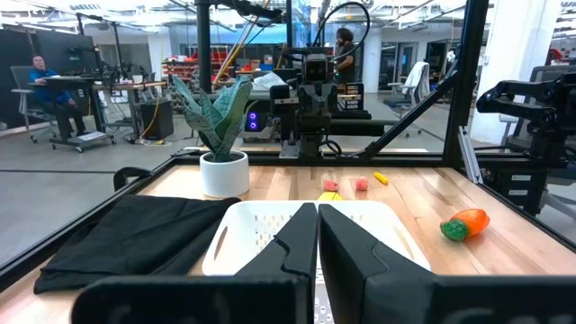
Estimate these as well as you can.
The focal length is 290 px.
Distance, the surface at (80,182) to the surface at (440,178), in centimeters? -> Somewhere around 333.5 centimeters.
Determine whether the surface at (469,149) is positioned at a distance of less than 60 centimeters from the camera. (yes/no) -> No
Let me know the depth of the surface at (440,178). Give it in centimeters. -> Around 78.0 centimeters.
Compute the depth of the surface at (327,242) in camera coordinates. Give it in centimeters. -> Roughly 8.7 centimeters.
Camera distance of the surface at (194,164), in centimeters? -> Its depth is about 87.4 centimeters.
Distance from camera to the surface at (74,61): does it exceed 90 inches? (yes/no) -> Yes
